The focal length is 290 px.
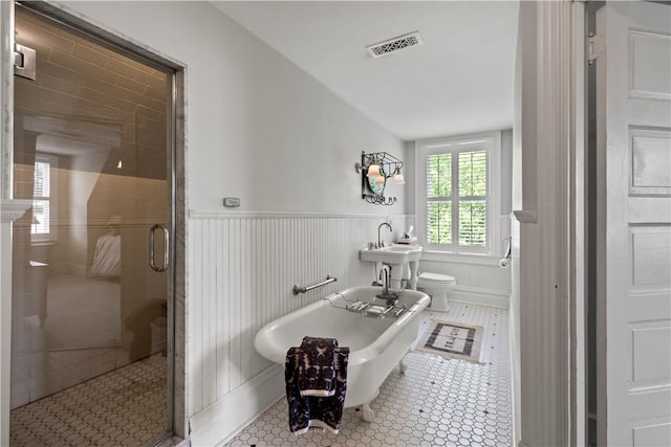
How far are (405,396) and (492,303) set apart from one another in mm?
2599

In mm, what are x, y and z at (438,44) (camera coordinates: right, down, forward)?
(701, -1217, 1975)

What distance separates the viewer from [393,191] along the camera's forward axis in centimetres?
424

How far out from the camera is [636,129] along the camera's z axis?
0.91 m

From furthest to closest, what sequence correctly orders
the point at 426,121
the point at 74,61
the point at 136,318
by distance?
the point at 426,121
the point at 136,318
the point at 74,61

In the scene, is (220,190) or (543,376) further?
(220,190)

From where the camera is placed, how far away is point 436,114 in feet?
11.1

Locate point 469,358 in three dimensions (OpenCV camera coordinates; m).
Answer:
(1.20, 1.21, 2.60)

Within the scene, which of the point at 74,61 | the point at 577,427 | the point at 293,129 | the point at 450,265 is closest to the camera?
the point at 577,427

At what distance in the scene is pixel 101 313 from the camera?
196 cm

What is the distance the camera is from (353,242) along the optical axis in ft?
10.3

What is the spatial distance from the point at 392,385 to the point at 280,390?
834 mm

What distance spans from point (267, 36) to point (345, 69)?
0.67 meters

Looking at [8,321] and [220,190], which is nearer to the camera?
[8,321]

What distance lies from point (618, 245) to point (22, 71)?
2.37 meters

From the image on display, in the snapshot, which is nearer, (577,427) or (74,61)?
(577,427)

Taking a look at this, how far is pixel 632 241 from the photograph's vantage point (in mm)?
903

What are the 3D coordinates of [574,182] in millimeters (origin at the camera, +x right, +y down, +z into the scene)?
(732, -126, 893)

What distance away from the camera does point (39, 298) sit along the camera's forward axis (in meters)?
1.64

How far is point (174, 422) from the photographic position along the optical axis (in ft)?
5.06

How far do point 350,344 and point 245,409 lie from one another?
0.92m

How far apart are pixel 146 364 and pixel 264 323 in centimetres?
73

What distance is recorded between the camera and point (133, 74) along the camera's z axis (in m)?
1.54
